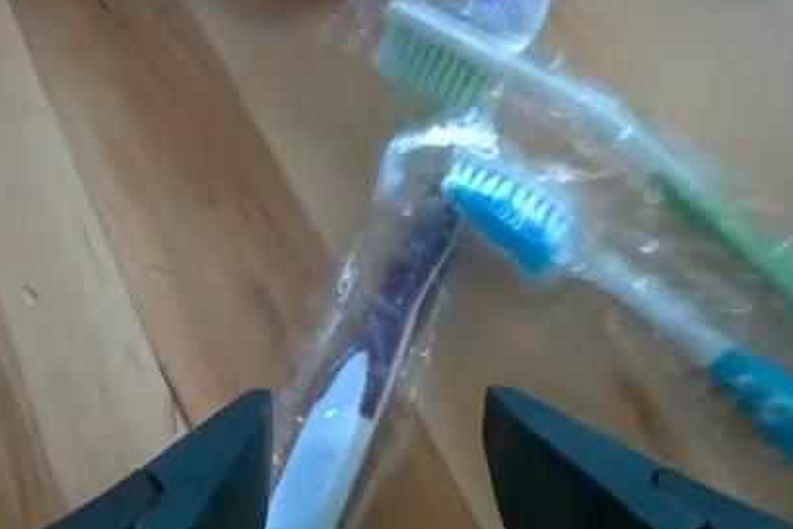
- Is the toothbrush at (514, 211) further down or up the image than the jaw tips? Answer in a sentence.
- The toothbrush at (514, 211) is further up in the image.
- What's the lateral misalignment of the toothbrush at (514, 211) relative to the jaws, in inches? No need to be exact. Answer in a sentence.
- The arm's lateral step to align the jaws with the toothbrush at (514, 211) is 1 inch right.
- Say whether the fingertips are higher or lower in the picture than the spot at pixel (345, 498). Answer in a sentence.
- In the picture, the fingertips appear higher than the spot at pixel (345, 498).
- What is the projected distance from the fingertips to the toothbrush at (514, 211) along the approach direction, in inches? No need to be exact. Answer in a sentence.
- The gripper's remaining advance to be level with the toothbrush at (514, 211) is 1 inch.
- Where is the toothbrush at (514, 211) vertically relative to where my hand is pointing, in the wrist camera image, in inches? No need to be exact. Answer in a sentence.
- The TCP, moving up or down in the tool frame to center on the toothbrush at (514, 211), needs to go 1 inch up.
